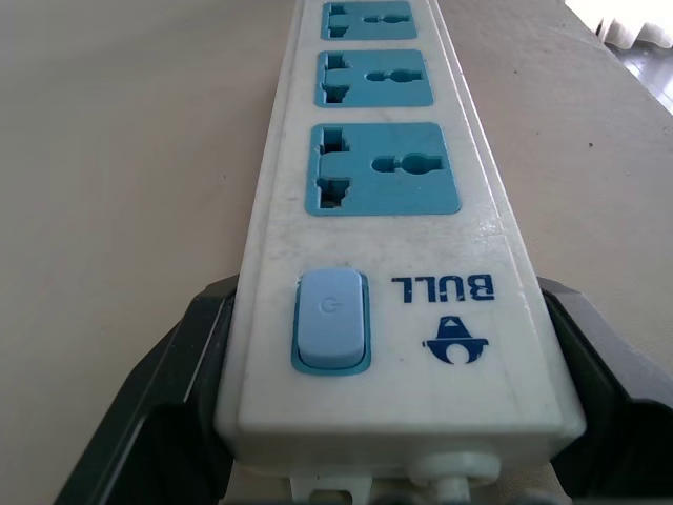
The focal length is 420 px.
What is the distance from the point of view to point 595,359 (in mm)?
63

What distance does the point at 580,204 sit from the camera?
0.453ft

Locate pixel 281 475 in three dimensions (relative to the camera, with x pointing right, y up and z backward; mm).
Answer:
(-10, -41, -76)

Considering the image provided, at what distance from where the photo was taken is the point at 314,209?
3.38 inches

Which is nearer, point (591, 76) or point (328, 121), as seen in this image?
point (328, 121)

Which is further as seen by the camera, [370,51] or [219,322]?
[370,51]

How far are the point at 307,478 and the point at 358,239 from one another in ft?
0.150

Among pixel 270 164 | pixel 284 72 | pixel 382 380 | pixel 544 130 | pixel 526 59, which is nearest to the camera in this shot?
pixel 382 380

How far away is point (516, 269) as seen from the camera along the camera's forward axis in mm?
75

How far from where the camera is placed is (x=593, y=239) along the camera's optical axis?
12.8 cm

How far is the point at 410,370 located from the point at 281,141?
65 mm

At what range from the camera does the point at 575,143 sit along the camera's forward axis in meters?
0.159

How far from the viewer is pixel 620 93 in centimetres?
18.0

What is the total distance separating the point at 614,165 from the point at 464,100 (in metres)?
0.079

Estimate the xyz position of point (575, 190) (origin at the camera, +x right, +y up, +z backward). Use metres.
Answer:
(0.082, 0.022, -0.142)

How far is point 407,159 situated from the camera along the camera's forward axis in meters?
0.096

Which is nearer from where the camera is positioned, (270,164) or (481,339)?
(481,339)

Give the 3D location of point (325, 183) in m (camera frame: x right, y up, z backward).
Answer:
(-0.003, 0.016, -0.092)

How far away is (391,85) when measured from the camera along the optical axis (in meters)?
0.116

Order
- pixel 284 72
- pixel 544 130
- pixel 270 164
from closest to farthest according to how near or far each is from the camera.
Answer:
1. pixel 270 164
2. pixel 284 72
3. pixel 544 130

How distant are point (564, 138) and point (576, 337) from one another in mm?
122

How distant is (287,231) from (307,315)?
2.1 cm

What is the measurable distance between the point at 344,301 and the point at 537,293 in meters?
0.034
